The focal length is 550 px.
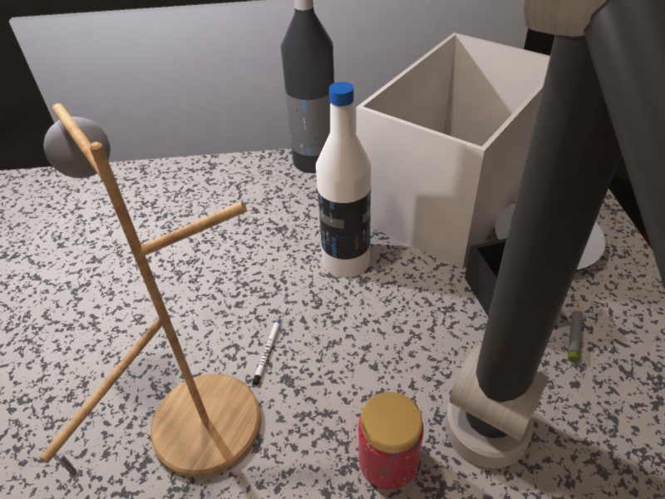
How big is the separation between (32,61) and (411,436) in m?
1.22

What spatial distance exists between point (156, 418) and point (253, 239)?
345 millimetres

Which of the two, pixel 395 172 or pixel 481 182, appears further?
pixel 395 172

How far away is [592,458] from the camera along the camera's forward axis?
639 millimetres

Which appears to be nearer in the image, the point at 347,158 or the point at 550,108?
the point at 550,108

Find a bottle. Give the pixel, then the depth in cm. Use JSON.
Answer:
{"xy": [307, 84], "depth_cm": 92.4}

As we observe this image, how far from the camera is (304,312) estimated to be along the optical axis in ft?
2.66

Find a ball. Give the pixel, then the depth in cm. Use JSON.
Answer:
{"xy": [68, 150], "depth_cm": 49.1}

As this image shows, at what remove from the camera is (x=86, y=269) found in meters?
0.89

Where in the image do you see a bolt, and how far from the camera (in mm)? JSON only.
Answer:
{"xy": [71, 469], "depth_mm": 466}

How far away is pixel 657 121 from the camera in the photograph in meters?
0.25

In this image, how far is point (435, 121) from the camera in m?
1.03

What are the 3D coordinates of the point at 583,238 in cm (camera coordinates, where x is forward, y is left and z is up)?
(40.0, -18.3, 0.8)

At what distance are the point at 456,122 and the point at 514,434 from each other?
657 millimetres

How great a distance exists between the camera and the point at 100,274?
88.1 centimetres

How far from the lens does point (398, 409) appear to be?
581mm

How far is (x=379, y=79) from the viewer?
1.37 metres

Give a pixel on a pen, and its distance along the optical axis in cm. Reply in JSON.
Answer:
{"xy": [266, 352], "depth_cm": 75.3}

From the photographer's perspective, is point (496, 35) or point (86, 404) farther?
point (496, 35)

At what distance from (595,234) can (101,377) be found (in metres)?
0.77

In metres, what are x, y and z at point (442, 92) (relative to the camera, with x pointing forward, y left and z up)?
(1.011, -0.202, 0.287)
